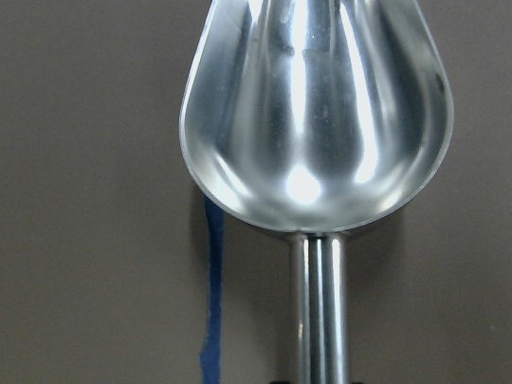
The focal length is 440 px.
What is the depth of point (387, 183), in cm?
17.2
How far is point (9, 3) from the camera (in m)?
0.232
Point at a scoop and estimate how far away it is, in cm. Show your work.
Location: (316, 123)
Endpoints: (180, 120), (414, 195)
Span in the image = √((414 − 180)² + (195 − 120)²) = 246 px
Actual span ≈ 9.6 cm
Depth = focal length × actual span / span in the image = 440 × 9.6 / 246 = 17.2 cm
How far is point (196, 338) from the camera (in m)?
0.198
